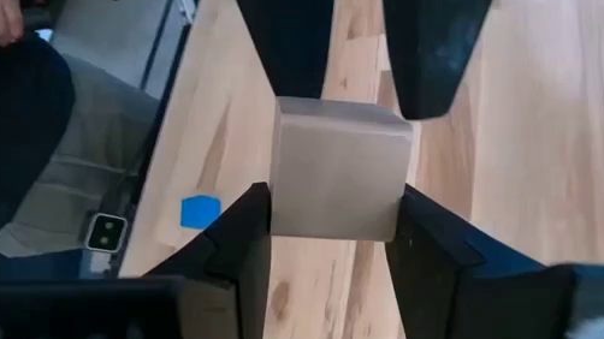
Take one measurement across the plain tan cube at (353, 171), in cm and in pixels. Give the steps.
True span ≈ 3.1 cm
Opposite edges: (271, 165), (405, 176)
Span in the image = √((405 − 271)² + (176 − 165)²) = 134 px
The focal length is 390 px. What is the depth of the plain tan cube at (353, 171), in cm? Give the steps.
Distance = focal length × true span ÷ span in the image = 390 × 3.1 ÷ 134 = 9.0 cm
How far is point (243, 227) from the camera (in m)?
0.078
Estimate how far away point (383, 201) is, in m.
0.090
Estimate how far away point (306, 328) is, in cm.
32.6
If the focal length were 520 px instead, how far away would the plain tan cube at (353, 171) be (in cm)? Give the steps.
Distance = focal length × true span ÷ span in the image = 520 × 3.1 ÷ 134 = 12.0 cm
